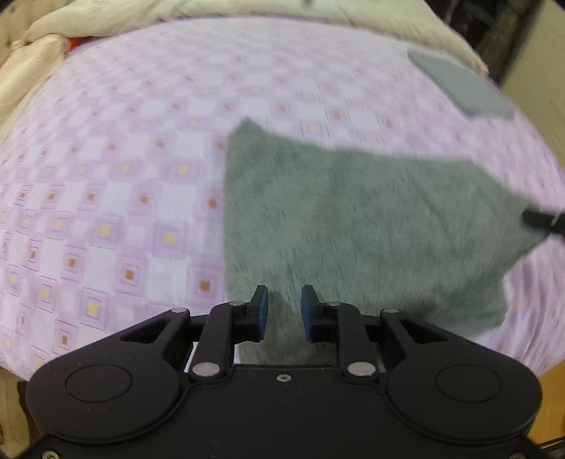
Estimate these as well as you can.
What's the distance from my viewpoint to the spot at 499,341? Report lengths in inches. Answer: 8 in.
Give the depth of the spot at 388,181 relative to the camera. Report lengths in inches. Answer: 11 in.
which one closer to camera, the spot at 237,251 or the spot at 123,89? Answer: The spot at 237,251.
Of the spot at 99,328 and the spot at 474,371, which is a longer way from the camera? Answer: The spot at 99,328.
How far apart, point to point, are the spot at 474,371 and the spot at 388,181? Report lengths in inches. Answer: 10 in.
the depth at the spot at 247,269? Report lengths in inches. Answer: 9 in.
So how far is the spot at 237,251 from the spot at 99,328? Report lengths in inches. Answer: 6 in.
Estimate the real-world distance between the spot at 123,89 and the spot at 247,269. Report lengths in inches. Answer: 16 in.
